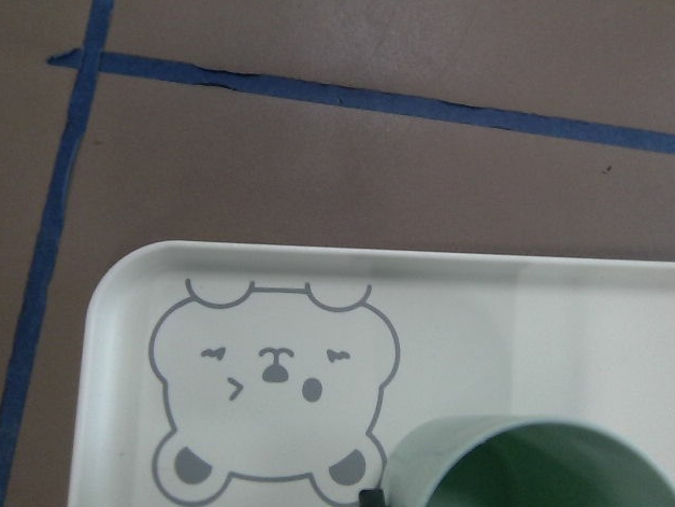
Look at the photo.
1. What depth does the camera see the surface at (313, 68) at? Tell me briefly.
Relative to the camera, the surface at (313, 68) sits at a depth of 22.7 centimetres.
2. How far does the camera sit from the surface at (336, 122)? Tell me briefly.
The estimated depth of the surface at (336, 122) from the camera is 22.4 centimetres.
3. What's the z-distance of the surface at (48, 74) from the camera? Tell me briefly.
From where the picture was taken, the surface at (48, 74) is about 21.8 centimetres away.
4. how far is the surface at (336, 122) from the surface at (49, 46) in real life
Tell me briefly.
Measured point to point, the surface at (49, 46) and the surface at (336, 122) are 13.1 centimetres apart.
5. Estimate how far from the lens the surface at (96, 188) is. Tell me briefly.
Seen from the camera, the surface at (96, 188) lies at a depth of 21.2 centimetres.
